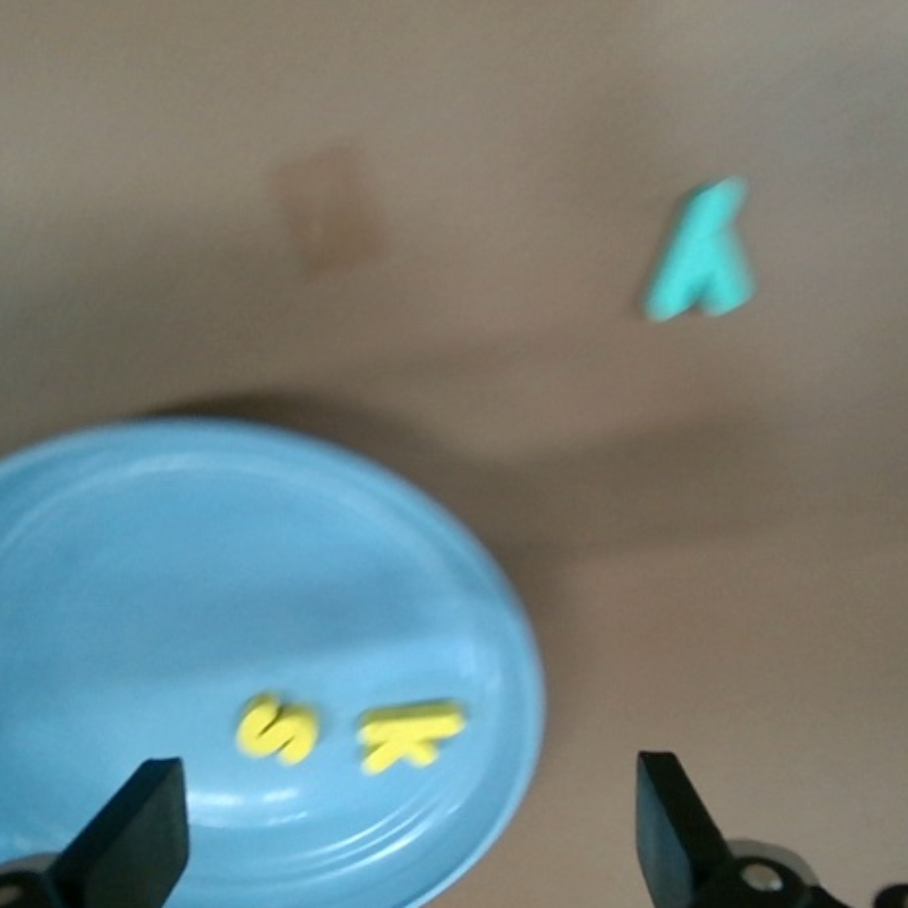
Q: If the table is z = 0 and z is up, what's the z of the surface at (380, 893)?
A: Roughly 1.8 cm
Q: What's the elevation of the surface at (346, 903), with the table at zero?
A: Roughly 1.7 cm
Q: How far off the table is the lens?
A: Roughly 21.1 cm
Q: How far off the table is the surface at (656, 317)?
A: Roughly 0.0 cm
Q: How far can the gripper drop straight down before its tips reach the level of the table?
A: Roughly 8.2 cm
